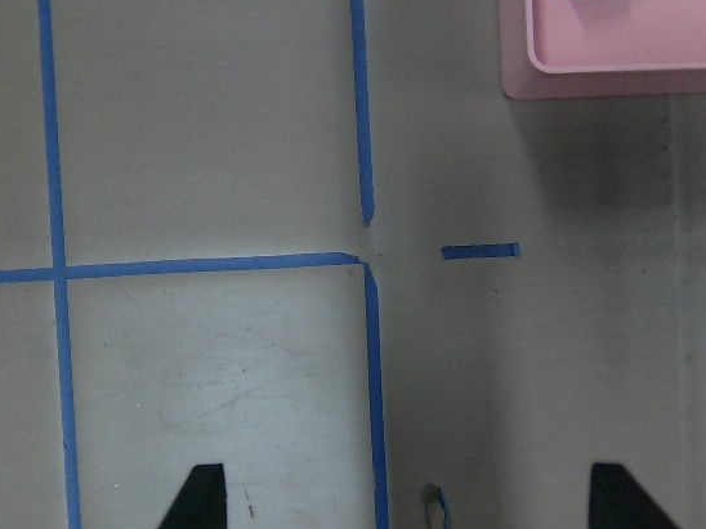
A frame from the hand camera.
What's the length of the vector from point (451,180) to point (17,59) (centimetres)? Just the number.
34.8
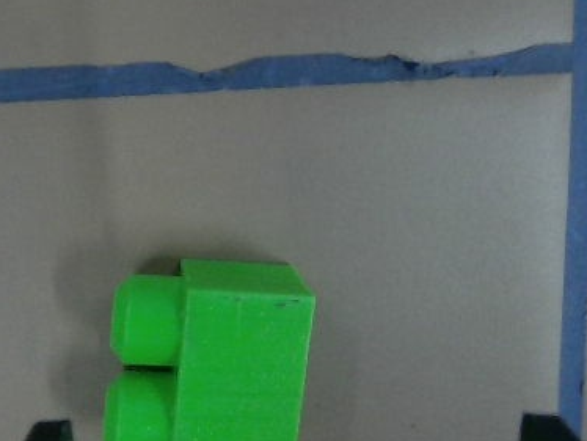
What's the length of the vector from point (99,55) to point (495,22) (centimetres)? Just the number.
12.7
